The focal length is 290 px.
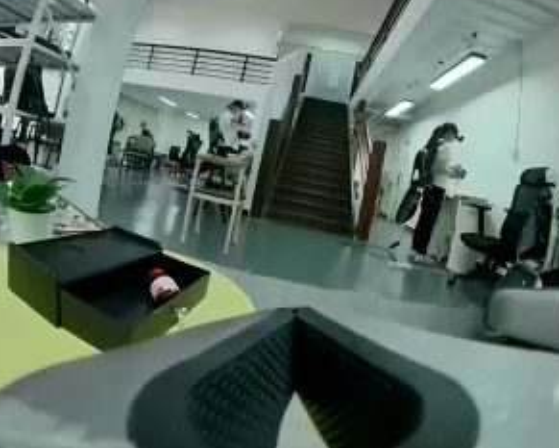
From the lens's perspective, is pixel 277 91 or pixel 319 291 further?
pixel 277 91

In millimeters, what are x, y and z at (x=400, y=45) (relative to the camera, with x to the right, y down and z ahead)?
(1315, -1864, 2564)

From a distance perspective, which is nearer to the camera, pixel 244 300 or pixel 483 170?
pixel 244 300

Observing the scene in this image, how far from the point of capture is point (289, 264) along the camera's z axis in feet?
7.146

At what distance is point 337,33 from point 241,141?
3962mm

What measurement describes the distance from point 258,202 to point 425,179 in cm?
190.5

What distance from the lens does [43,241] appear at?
16.94 inches

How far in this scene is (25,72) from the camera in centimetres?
119.3

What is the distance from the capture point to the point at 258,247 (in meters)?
2.428

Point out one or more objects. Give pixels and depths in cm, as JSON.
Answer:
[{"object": "box", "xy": [100, 279], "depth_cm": 42.8}]

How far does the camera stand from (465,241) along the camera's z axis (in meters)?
2.241

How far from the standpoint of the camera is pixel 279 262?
2.161 metres

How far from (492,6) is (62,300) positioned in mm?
3250

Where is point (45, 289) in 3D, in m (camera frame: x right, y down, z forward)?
(-0.326, 0.106, 0.352)

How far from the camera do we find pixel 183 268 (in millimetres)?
542

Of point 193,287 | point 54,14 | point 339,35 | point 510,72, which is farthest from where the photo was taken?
point 339,35

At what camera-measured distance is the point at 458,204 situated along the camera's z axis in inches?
114.61

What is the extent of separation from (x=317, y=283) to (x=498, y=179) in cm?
218.4
